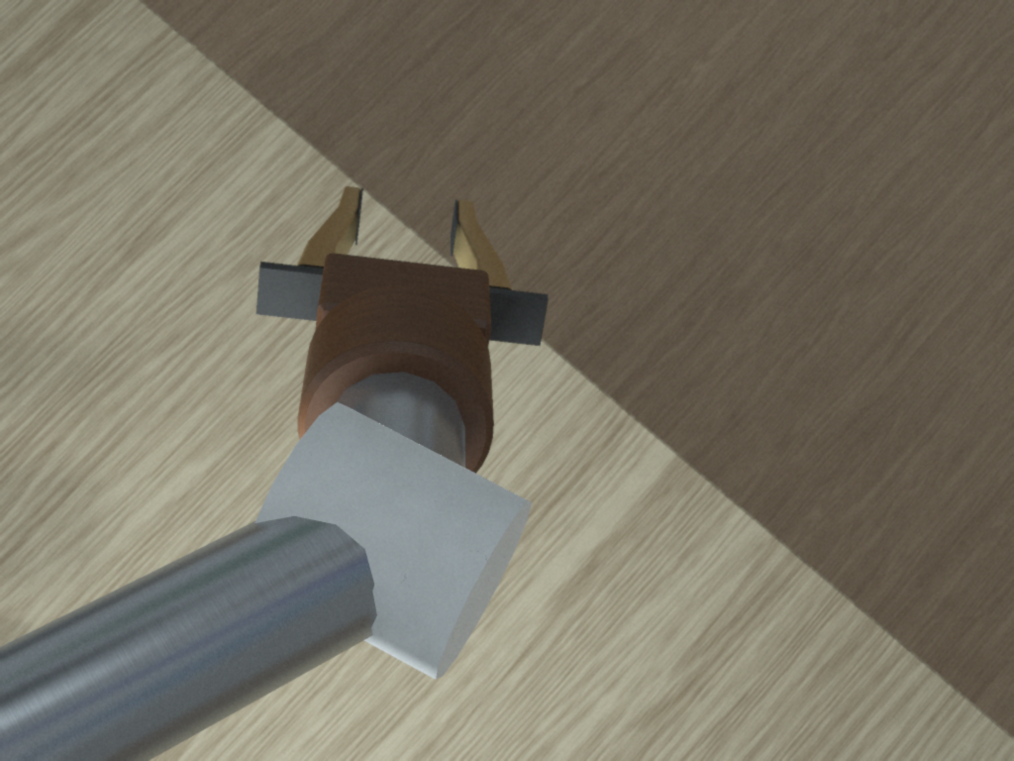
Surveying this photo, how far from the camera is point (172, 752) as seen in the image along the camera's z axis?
3.198 feet

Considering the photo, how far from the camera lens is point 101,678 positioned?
0.468m

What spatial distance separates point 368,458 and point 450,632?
63 millimetres

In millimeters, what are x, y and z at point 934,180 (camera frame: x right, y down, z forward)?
(503, -235, 1880)

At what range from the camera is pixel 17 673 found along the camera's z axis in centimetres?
46.4

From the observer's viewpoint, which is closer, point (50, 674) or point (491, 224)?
point (50, 674)

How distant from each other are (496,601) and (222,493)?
0.622 feet

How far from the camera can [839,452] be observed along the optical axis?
1778 millimetres

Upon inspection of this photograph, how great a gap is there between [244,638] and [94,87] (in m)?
0.720

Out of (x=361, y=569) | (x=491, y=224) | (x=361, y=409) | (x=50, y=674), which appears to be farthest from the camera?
(x=491, y=224)

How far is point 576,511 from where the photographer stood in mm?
1020

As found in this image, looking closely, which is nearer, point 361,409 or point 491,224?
point 361,409

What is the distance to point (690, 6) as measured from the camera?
1.955 meters

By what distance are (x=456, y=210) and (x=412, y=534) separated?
0.290 m

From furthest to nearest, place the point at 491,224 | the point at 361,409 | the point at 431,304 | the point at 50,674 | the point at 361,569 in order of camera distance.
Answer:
the point at 491,224 → the point at 431,304 → the point at 361,409 → the point at 361,569 → the point at 50,674

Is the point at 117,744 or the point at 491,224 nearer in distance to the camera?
the point at 117,744

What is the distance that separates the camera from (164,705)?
1.562 feet

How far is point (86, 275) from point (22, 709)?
654 mm

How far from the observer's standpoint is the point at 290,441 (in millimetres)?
1036

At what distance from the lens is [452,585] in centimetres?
50.8

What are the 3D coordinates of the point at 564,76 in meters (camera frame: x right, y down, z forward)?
(0.070, -0.366, 1.926)

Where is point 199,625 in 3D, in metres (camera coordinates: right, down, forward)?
(-0.093, 0.074, 0.484)

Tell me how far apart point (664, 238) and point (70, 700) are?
1.455 meters
